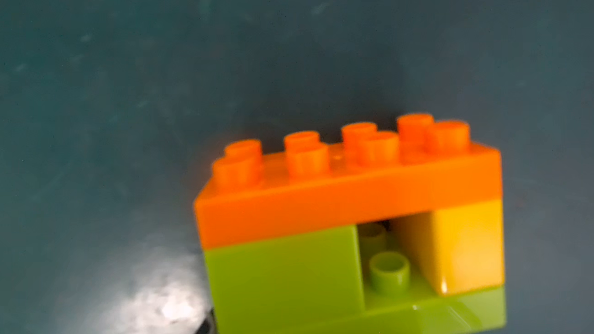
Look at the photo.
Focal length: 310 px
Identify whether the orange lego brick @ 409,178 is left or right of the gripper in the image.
Right

